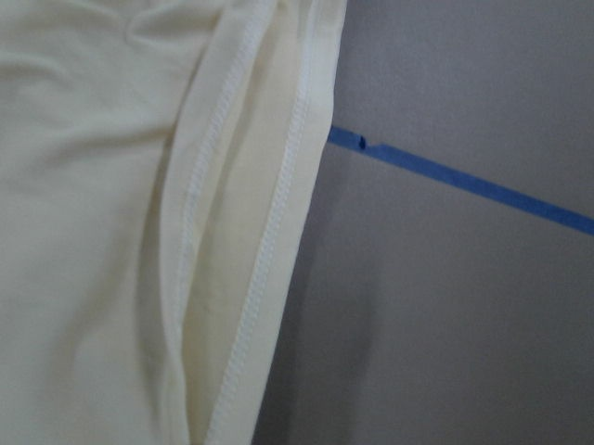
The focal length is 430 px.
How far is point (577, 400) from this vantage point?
227 millimetres

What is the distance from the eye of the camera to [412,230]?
22.7 centimetres

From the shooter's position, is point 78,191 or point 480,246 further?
point 480,246

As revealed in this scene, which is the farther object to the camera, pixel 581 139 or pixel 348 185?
pixel 581 139

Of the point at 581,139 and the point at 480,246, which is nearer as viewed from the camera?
the point at 480,246

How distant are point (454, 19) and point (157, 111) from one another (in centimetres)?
18.8

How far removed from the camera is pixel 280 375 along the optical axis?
19.5 centimetres

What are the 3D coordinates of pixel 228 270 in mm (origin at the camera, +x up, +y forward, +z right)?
(-23, 197, -32)

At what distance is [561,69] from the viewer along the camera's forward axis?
27.4cm

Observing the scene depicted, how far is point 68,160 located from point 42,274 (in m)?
0.050

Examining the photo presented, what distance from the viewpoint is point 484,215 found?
23.9 centimetres

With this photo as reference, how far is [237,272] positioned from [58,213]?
3.18 inches

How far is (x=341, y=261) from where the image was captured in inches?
8.42

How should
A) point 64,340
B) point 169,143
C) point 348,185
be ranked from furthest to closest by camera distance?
point 348,185, point 169,143, point 64,340

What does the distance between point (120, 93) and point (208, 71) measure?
4.3 cm

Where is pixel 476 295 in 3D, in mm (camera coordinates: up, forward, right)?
(-39, 227, 95)

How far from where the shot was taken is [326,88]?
231mm

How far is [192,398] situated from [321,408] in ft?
0.192

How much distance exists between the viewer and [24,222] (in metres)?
0.180

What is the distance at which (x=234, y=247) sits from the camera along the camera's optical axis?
0.656ft

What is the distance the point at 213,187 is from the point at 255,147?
0.030 meters

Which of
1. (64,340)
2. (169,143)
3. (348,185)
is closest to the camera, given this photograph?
(64,340)

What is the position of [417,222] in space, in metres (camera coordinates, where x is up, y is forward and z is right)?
(0.000, 0.228, 0.063)
